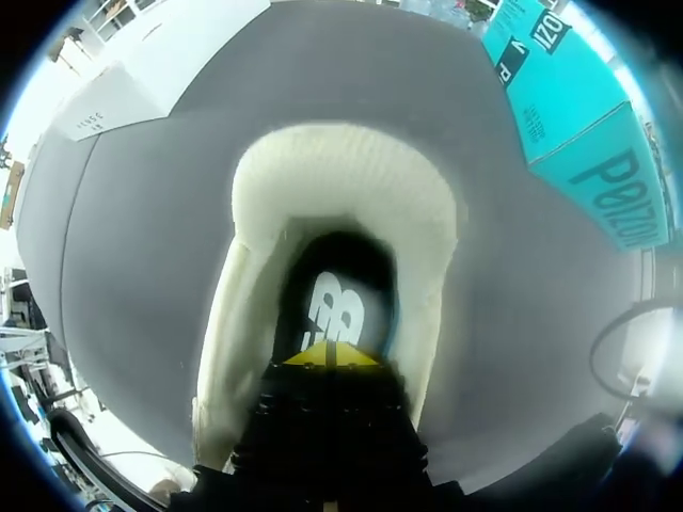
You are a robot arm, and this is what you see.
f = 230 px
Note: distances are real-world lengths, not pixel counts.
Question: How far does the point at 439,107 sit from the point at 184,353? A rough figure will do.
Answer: Approx. 12 inches.

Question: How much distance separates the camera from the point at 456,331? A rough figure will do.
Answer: Approx. 6 inches.

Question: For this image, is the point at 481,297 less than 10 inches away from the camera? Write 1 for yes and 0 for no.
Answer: 1

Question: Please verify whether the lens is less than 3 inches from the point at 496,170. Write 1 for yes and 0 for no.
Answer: 0

